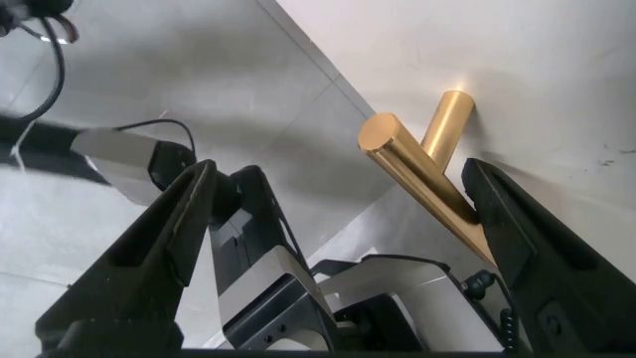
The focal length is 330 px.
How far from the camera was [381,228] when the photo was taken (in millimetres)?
941

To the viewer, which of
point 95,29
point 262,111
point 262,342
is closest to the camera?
point 262,342

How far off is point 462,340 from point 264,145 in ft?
1.768

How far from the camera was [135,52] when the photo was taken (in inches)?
22.46

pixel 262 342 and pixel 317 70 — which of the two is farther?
pixel 317 70

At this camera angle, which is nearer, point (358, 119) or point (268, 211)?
point (268, 211)

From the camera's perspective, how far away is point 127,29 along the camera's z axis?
549mm

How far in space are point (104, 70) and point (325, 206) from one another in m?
0.612

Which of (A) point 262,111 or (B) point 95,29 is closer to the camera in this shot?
(B) point 95,29

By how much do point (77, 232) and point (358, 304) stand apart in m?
0.613

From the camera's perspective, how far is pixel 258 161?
2.563 feet

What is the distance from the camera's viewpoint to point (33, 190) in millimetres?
614

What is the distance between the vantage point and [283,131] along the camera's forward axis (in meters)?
0.749

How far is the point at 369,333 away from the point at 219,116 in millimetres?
509

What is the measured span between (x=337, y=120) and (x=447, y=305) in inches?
17.94

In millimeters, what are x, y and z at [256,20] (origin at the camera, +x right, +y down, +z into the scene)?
(-107, -284, 585)

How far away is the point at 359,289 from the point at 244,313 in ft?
0.851

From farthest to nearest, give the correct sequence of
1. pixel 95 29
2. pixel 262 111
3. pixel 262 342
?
pixel 262 111, pixel 95 29, pixel 262 342

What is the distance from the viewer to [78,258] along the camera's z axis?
73.9 centimetres

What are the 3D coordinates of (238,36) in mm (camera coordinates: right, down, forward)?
(-143, -259, 594)

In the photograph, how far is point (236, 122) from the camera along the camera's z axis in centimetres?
70.2

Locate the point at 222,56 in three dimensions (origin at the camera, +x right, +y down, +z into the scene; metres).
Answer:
(-0.176, -0.228, 0.610)

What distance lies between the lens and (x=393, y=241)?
89.8 centimetres
